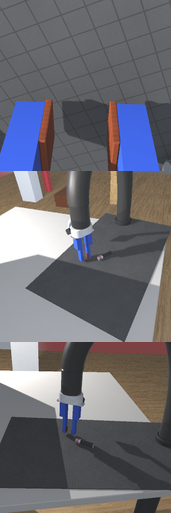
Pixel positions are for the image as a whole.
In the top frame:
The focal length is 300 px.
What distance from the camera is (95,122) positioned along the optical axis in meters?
0.127

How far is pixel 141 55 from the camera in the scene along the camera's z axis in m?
0.105

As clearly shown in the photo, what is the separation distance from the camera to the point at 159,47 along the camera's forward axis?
0.103 m

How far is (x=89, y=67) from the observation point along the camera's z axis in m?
0.109

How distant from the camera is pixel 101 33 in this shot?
0.328 feet

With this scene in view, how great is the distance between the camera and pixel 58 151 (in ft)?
0.455

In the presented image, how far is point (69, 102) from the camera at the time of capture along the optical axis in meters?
0.120

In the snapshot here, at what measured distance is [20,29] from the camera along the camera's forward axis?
0.099 meters
